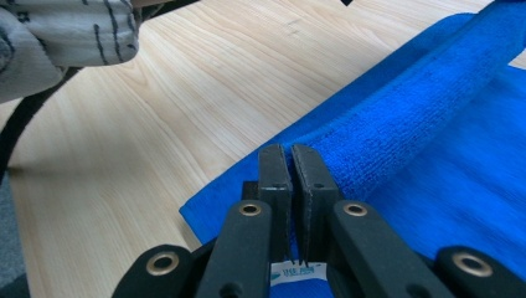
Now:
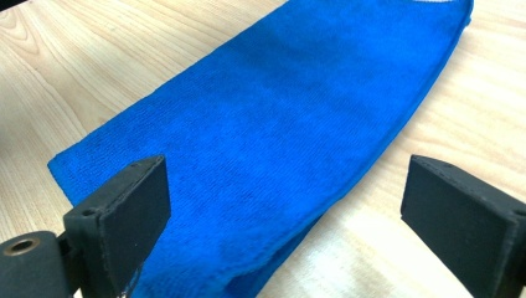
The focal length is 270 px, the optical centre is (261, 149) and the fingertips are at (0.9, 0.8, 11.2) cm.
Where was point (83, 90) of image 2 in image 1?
[199, 131]
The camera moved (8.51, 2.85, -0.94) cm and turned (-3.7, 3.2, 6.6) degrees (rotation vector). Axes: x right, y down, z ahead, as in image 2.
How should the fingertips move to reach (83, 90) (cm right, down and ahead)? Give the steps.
Match in image 1: (199, 131)
Lens distortion: small
Without the rotation = (199, 131) rotated by (3.7, -3.2, -6.6) degrees = (180, 121)
Shift in x = 180 - 83 = 97 px
Pixels from centre = 180 - 261 = -81 px
Depth = (focal length * move right - pixels from centre * move ahead) / shift = (270 * 8.51 - (-81) * (-0.94)) / 97 = (2297.7 - 76.14) / 97 = 2221.56 / 97 = 22.9 cm
Right of the camera ≈ -15.3 cm
Down from the camera ≈ -5.1 cm
From the fingertips = (right, down, depth) - fingertips = (-15.3, -5.1, 22.9) - (0.9, 0.8, 11.2) = (-16.2, -5.9, 11.7) cm
If I closed now, would that point be between the fingertips? no
